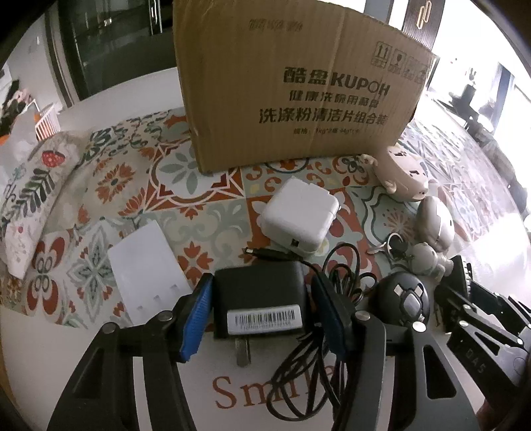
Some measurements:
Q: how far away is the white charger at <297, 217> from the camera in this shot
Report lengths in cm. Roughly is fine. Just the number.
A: 13
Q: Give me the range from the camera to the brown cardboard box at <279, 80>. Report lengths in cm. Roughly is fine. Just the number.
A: 11
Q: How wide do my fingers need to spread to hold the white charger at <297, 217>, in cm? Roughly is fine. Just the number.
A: 4
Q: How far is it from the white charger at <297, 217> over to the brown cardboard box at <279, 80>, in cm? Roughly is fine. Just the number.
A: 10
